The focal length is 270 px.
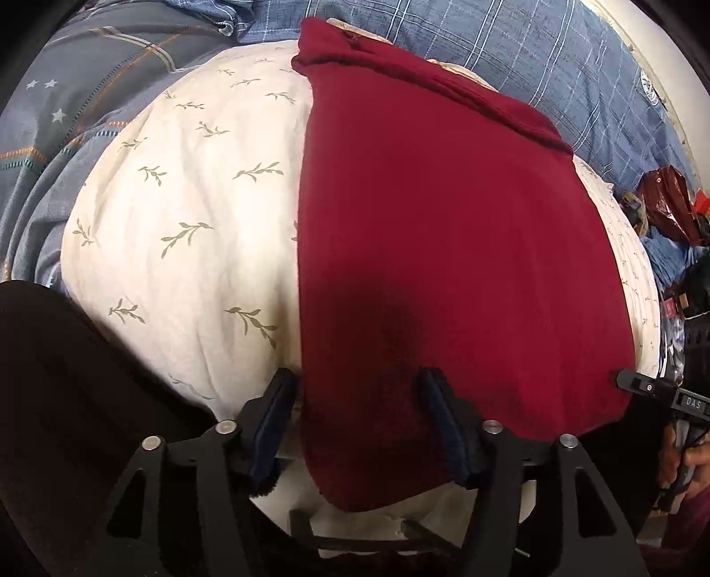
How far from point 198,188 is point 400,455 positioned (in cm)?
19.4

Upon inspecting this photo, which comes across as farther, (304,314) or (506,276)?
(506,276)

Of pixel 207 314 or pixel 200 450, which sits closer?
pixel 200 450

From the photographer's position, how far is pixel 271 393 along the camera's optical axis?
0.312 feet

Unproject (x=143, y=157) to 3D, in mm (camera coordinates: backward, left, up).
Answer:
(-140, 162, 111)

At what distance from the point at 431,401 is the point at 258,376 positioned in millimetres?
98

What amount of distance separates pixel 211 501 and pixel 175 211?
16.1 cm

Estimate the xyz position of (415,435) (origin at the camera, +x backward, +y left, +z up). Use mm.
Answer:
(-119, -28, -62)

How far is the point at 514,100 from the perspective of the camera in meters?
0.293

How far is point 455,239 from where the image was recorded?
6.22 inches

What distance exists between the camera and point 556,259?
7.35 inches

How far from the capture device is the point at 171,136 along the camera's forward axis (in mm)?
151

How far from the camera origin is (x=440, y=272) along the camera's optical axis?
0.148 meters

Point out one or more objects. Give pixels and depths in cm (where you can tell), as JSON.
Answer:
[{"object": "white leaf-print cover", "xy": [178, 213], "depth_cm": 13.9}, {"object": "dark red garment", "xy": [443, 248], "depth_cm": 15.3}, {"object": "dark cloth", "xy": [67, 399]}]

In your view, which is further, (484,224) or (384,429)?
(484,224)

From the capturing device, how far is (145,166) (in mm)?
139

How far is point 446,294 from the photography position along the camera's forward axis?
144 millimetres

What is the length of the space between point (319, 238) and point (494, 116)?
29.0 centimetres
